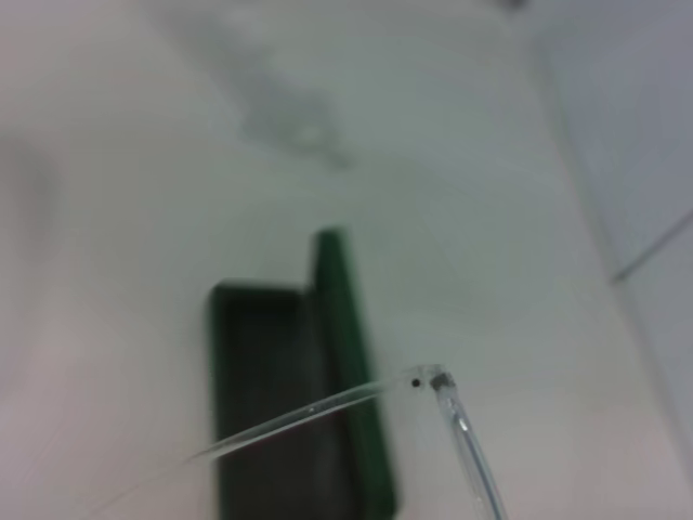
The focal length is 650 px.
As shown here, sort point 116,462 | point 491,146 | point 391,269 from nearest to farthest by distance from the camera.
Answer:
point 116,462 → point 391,269 → point 491,146

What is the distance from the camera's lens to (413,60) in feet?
2.172

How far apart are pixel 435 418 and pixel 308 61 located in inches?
13.22

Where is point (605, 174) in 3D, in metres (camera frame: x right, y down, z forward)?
(0.216, -0.075, 0.567)

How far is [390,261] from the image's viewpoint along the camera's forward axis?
1.576ft

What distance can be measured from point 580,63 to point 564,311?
24.9 centimetres

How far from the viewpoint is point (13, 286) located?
1.155 feet

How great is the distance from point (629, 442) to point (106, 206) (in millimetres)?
393

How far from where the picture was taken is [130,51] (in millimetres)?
493

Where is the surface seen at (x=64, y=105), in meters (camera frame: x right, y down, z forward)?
(-0.191, -0.103, 0.436)

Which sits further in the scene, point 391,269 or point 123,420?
point 391,269

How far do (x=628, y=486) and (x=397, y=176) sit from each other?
0.285m

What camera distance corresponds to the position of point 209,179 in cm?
45.2

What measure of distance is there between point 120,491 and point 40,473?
1.45 inches

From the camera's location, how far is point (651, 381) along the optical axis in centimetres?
50.1

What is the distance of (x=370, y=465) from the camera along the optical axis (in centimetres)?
30.9

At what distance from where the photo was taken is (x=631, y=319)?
1.713 ft

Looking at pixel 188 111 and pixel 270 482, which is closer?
pixel 270 482

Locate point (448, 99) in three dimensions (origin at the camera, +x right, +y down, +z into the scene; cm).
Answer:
(9.3, -16.0, 64.8)

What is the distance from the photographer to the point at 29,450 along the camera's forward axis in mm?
310

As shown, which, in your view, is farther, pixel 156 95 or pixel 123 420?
pixel 156 95

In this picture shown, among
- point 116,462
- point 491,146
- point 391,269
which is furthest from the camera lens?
point 491,146

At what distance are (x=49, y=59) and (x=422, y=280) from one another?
303 mm
